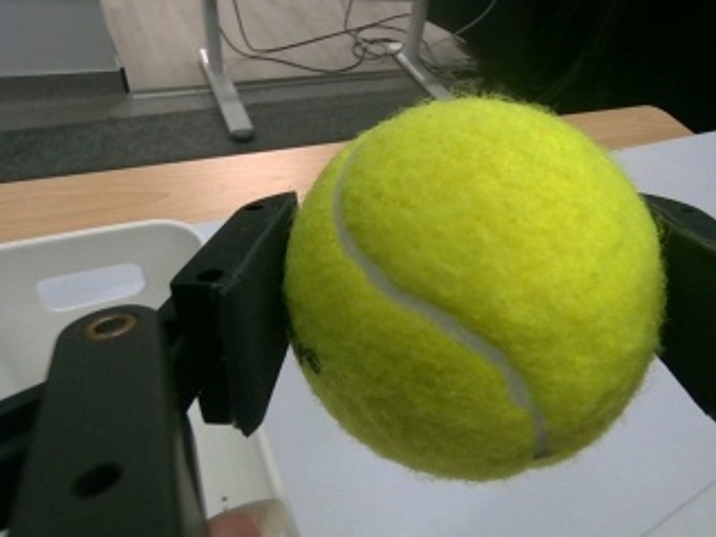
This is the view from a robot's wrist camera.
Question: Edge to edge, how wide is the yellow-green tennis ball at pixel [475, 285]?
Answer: The span of the yellow-green tennis ball at pixel [475, 285] from edge to edge is 2.1 in.

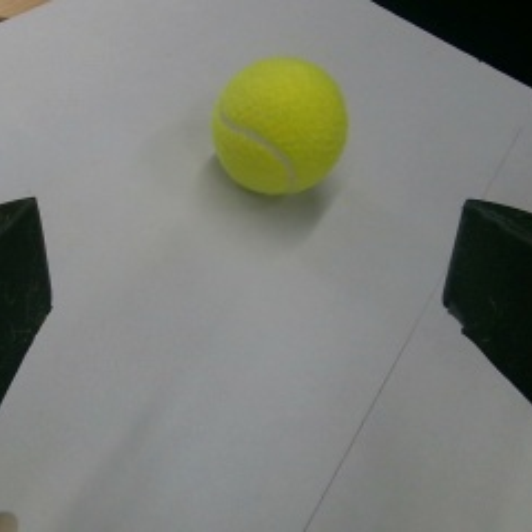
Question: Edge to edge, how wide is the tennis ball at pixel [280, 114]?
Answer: The span of the tennis ball at pixel [280, 114] from edge to edge is 2.5 in.

